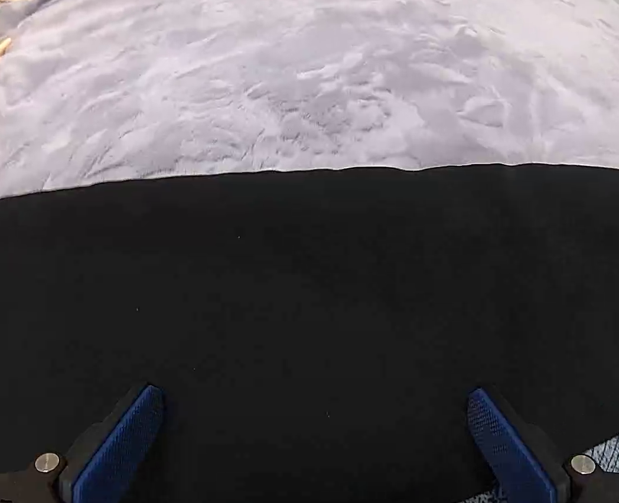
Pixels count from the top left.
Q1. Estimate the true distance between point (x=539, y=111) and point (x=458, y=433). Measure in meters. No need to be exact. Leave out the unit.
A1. 0.17

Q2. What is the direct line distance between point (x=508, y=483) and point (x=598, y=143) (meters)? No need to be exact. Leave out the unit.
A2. 0.18

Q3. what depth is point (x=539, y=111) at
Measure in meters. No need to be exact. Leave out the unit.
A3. 0.16

